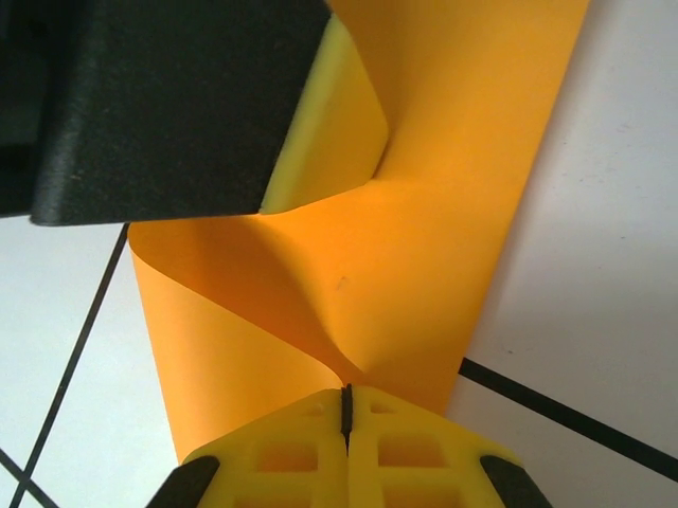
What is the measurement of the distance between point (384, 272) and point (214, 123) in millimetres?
54

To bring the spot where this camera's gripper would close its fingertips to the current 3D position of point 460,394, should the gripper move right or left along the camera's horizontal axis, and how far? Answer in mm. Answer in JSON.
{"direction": "right", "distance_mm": 25}

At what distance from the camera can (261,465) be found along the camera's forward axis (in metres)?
0.069

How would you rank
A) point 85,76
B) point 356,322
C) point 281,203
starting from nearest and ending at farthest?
point 85,76 < point 281,203 < point 356,322

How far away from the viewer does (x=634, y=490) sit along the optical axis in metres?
0.081

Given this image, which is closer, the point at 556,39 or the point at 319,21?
the point at 319,21

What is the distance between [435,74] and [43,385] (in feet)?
0.522

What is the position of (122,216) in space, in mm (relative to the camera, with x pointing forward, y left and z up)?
(66, 34, 7)

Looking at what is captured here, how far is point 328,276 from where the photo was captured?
107 millimetres

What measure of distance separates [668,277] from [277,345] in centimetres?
8.8

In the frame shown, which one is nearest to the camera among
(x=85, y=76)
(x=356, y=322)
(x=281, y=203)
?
(x=85, y=76)

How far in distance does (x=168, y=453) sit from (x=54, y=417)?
50mm

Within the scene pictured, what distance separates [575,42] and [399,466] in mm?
96

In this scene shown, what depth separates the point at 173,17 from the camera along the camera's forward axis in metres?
0.053

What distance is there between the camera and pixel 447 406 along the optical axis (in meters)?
0.095

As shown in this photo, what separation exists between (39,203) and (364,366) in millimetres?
73

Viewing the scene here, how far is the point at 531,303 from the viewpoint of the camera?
0.299 ft

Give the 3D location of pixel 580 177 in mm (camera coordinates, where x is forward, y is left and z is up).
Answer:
(91, -53, 18)

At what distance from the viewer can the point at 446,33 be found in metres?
0.102

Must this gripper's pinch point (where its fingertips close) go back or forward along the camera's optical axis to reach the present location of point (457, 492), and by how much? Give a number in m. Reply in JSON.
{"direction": "back", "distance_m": 0.036}

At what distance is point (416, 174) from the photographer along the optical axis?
0.102 meters

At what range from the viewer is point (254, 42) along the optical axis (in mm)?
61

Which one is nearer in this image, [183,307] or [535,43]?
[535,43]

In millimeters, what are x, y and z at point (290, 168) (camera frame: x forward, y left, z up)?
(74, 9, 16)

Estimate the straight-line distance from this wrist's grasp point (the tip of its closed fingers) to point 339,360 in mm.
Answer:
14

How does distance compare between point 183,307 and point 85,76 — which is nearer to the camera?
point 85,76

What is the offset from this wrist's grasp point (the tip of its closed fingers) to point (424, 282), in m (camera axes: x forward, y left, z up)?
(0.005, -0.018, 0.029)
